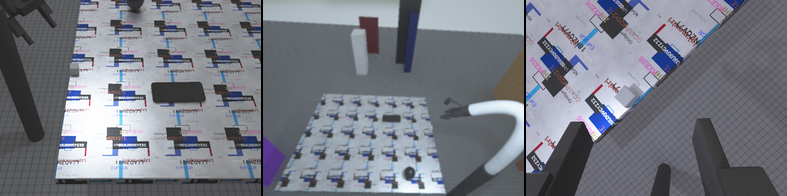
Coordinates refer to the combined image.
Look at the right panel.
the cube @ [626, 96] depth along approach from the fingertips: 11.8 cm
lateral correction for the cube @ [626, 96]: left
